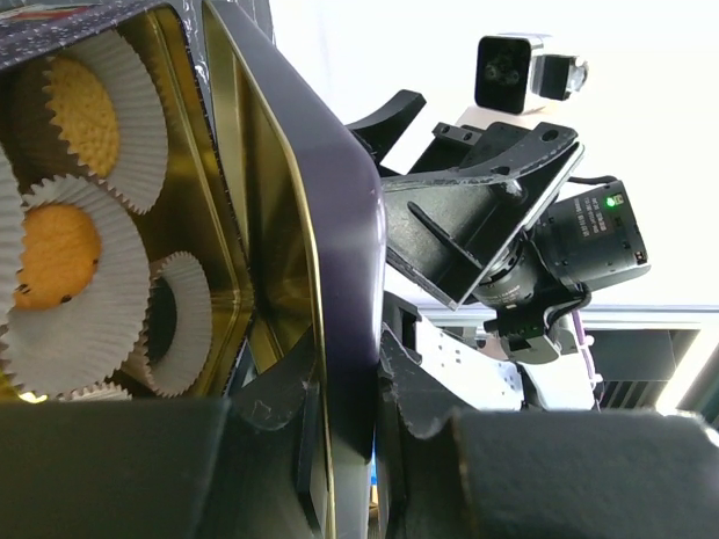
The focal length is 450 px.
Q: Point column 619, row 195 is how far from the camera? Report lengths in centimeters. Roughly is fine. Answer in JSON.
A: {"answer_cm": 27}
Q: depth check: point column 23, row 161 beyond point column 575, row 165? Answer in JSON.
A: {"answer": false}
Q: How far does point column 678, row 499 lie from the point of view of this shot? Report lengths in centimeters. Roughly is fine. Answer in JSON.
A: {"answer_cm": 3}
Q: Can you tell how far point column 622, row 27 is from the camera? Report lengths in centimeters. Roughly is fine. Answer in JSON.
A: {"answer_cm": 56}
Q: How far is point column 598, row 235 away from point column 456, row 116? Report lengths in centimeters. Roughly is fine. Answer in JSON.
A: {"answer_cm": 39}
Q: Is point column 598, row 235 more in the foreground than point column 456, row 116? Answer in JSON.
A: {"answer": true}
